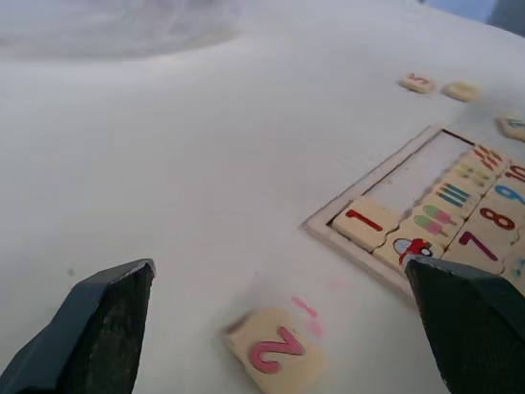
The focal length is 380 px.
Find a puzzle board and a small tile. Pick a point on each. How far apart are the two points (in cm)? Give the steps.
Puzzle board: at (451, 199), depth ≈ 24.0 cm
Small tile: at (285, 362), depth ≈ 14.9 cm
Difference in the image plane ≈ 13.6 cm
Depth difference = 24.0 - 14.9 = 9.1 cm
Distance = √(difference in the image plane² + depth difference²) = √(13.6² + 9.1²) = 16.4 cm
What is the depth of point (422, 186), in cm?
24.9
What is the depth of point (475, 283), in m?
0.07
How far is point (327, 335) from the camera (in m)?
0.16
